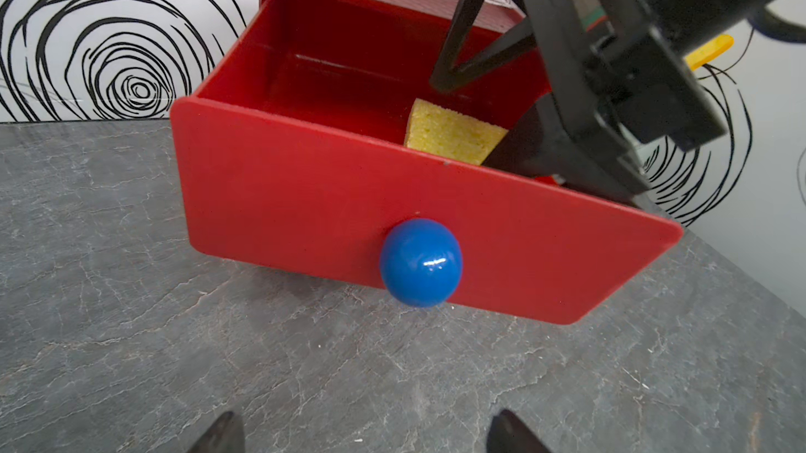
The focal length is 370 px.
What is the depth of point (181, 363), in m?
0.269
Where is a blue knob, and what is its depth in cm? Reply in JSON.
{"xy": [420, 260], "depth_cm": 12.9}
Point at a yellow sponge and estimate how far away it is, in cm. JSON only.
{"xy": [446, 134], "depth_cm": 23.1}
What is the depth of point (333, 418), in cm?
26.6
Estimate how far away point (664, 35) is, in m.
0.125
